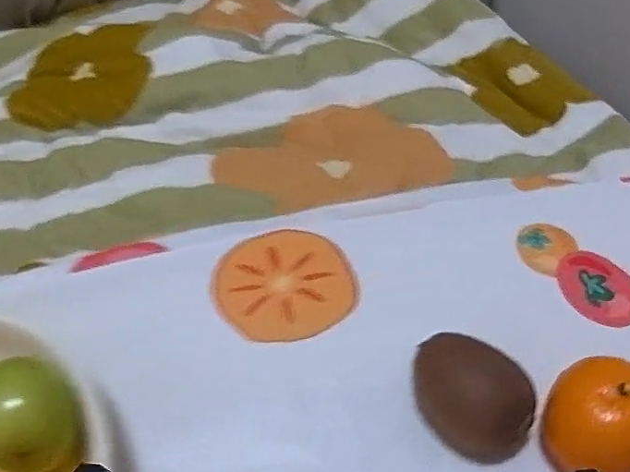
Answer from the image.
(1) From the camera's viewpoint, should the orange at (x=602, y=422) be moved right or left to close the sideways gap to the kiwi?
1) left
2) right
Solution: 1)
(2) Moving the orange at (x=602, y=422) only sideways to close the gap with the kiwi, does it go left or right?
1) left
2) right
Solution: 1)
